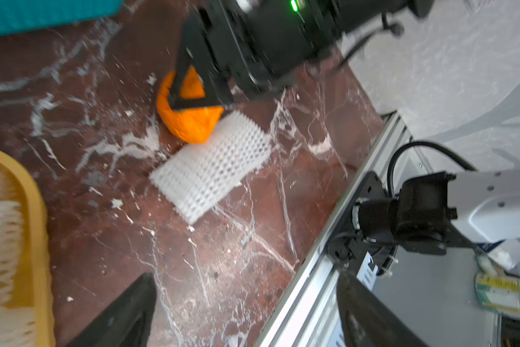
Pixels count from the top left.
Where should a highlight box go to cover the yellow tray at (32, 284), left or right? left
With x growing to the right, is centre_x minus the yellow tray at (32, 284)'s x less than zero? no
